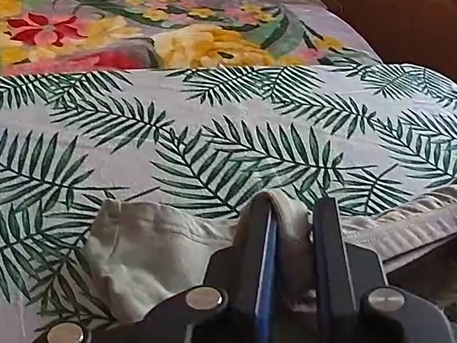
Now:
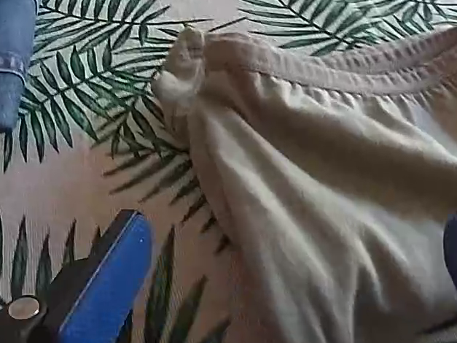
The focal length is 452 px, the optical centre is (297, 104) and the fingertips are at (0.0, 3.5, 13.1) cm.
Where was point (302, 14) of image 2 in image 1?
[208, 184]
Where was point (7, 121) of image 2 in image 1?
out of view
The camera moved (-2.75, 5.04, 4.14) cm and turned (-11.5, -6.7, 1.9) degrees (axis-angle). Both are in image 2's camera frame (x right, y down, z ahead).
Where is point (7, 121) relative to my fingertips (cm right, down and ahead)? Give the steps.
Same point in image 1: out of view, so can't triangulate
Depth by eye ≈ 16.8 cm
Right of the camera ≈ -12.7 cm
Down from the camera ≈ 0.8 cm
Offset = (right, down, depth) - fingertips = (-12.7, 0.8, 16.8) - (0.0, 3.5, 13.1) = (-12.7, -2.7, 3.7) cm
Is that point where the fingertips would close? no
